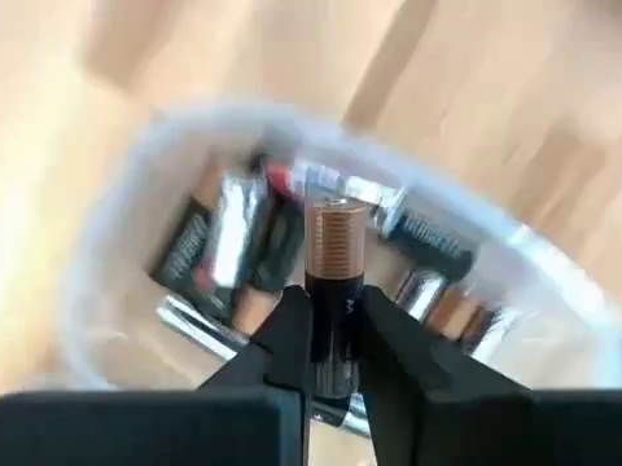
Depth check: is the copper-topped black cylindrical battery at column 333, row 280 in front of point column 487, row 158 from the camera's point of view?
yes
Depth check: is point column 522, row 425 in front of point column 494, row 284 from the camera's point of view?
yes
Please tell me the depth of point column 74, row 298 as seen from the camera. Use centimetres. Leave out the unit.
18.6
